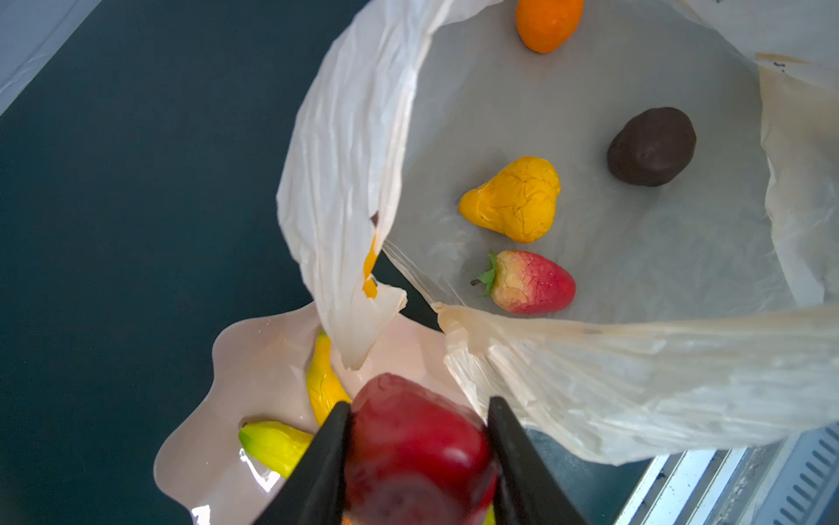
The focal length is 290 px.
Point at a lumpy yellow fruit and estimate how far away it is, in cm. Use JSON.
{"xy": [512, 197], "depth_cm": 23.0}
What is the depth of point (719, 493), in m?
0.252
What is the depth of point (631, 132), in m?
0.250
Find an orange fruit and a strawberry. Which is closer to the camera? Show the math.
Orange fruit: at (546, 22), depth: about 26.3 cm
Strawberry: at (529, 281), depth: about 23.7 cm
Compare the depths: 23.7 < 26.3
Closer: strawberry
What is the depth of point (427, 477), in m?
0.071
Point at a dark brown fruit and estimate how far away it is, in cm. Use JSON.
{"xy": [651, 145], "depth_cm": 24.0}
